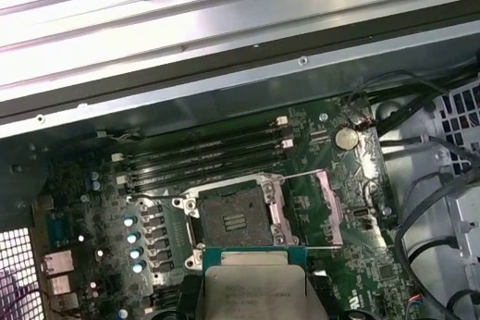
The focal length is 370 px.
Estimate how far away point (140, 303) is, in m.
0.324
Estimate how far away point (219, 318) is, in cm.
15.4
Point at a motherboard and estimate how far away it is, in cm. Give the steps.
Position in the image: (289, 176)
Opposite edges: (42, 214), (395, 213)
Apparent span = √((395 − 42)² + (214 − 213)²) = 353 px
Actual span ≈ 31.3 cm
Distance = focal length × actual span ÷ apparent span = 370 × 31.3 ÷ 353 = 32.8 cm
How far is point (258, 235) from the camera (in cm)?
32.4
